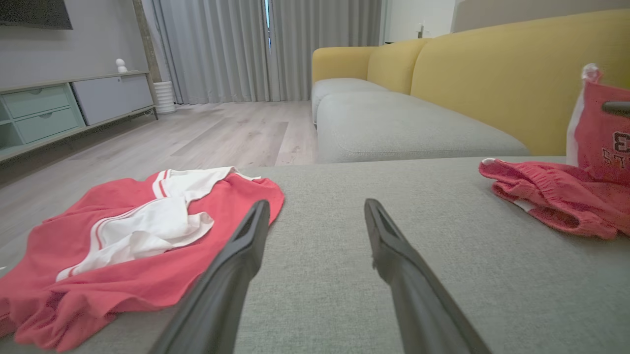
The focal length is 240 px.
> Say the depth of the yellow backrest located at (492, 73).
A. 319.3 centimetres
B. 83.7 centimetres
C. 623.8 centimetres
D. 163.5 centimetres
B. 83.7 centimetres
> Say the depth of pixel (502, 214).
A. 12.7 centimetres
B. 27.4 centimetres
B. 27.4 centimetres
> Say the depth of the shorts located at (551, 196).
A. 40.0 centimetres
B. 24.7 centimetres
B. 24.7 centimetres
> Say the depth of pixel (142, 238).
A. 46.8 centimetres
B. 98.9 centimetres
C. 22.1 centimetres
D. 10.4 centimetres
C. 22.1 centimetres
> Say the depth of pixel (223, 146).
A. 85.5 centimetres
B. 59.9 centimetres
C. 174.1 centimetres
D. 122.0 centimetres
C. 174.1 centimetres
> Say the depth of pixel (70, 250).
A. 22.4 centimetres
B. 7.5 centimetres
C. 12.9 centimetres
A. 22.4 centimetres
